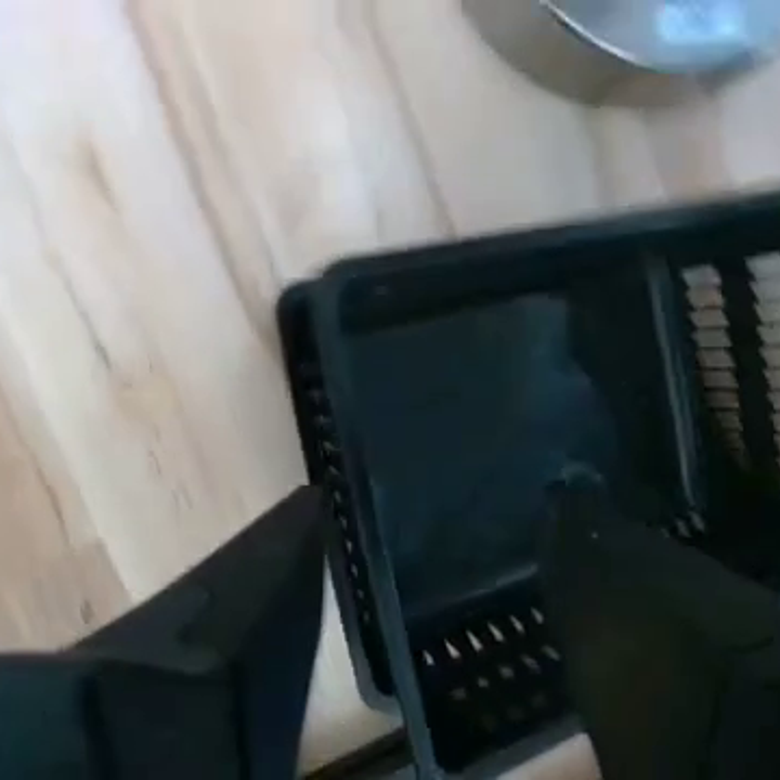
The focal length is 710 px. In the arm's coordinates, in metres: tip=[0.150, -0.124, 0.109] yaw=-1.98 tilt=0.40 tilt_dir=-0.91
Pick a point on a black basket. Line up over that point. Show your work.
Black basket: pixel (614, 349)
Going straight down, the gripper lands at: (364, 476)
Error right in the picture: about 0.096 m
Error up in the picture: about 0.034 m
Picture right, in the arm's axes = (cos(yaw), sin(yaw)) = (cos(-1.98), sin(-1.98)) = (-0.398, -0.917)
Picture up, in the arm's axes = (-sin(yaw), cos(yaw)) = (0.917, -0.398)
Move = error right * picture right + error up * picture up = 0.096 * (-0.398, -0.917) + 0.034 * (0.917, -0.398) = (-0.007, -0.102) m
Target = tip + move = (0.150, -0.124) + (-0.007, -0.102) = (0.143, -0.226) m
Distance to move = sqrt((-0.007)^2 + (-0.102)^2) = 0.102 m
Lined up before moving (within 0.02 m)? 0.102 >= 0.02, so no
